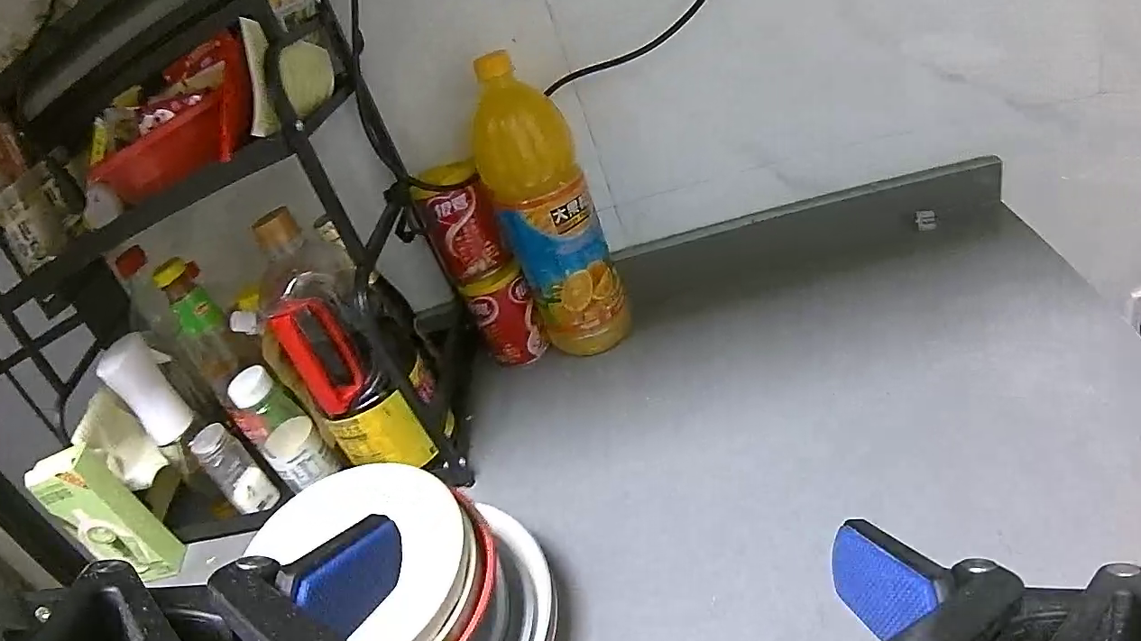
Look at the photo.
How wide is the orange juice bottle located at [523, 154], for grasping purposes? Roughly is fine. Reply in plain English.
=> 78 mm, roughly.
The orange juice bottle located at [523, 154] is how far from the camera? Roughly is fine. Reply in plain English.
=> About 503 mm from the camera.
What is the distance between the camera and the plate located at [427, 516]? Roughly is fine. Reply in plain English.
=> The depth is 350 mm.
